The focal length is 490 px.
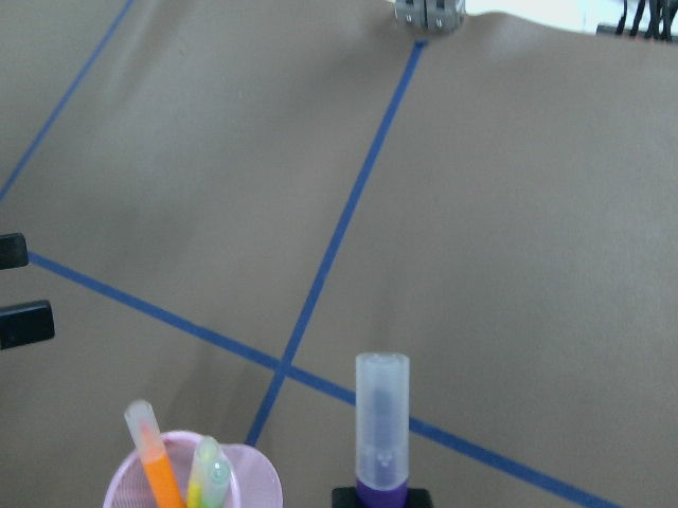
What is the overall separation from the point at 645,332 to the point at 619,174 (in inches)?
5.66

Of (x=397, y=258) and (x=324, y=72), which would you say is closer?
(x=397, y=258)

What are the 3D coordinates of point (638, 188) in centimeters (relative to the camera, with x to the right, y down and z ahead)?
(26.0, -5.5, 42.3)

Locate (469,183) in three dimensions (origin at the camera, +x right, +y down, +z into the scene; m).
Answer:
(0.123, -0.064, 0.459)

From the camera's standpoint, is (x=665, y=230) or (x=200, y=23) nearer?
(x=665, y=230)

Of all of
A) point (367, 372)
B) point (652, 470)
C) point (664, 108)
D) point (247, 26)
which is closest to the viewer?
point (367, 372)

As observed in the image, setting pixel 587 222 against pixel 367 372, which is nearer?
pixel 367 372

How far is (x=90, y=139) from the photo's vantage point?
58.8 centimetres

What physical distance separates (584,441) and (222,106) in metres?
0.486

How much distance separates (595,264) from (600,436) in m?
0.136

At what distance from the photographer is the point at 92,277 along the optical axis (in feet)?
1.647

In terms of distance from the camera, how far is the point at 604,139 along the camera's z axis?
449 mm

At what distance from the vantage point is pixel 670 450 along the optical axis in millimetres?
341

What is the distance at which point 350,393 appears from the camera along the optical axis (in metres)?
0.401

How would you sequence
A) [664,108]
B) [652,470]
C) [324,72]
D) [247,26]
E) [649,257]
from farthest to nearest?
[247,26] > [324,72] > [664,108] > [649,257] > [652,470]

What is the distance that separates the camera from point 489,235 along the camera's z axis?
1.423ft

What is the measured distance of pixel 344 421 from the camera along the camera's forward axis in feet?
1.291

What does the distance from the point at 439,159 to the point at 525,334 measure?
0.185m

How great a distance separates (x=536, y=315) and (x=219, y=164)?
0.351m

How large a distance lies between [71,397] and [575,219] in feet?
1.581

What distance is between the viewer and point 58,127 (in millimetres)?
609

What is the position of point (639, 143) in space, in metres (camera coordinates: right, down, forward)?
(0.271, -0.098, 0.440)

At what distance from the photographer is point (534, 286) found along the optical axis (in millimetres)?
407
